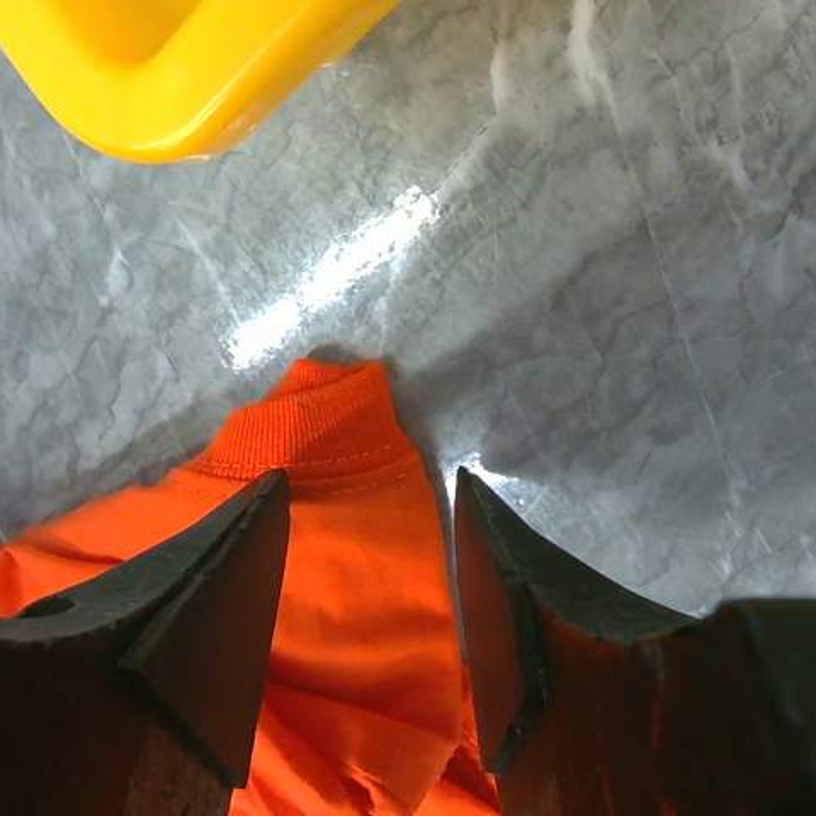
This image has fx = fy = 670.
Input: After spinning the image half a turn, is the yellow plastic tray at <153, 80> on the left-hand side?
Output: No
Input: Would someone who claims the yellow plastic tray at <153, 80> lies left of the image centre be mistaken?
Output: No
